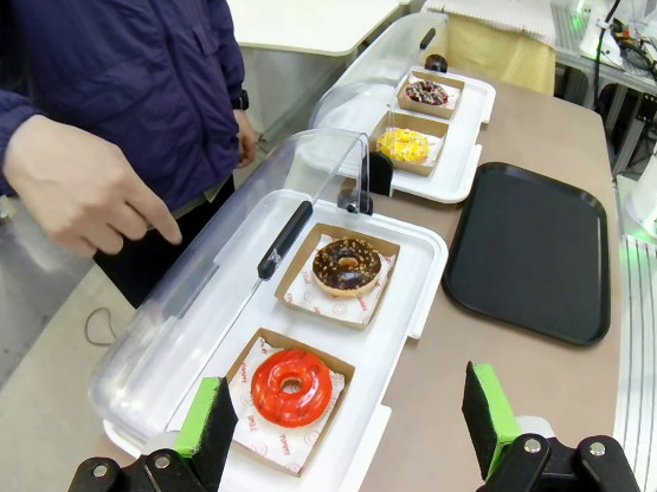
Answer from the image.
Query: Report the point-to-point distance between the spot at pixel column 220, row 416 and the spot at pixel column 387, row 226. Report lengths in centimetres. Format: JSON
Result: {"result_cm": 53.4}
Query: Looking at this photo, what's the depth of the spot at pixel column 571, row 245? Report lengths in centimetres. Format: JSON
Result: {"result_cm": 63.7}
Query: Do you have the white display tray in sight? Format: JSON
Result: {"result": true}
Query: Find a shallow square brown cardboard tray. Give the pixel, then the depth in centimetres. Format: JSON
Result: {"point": [246, 369], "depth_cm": 49.3}
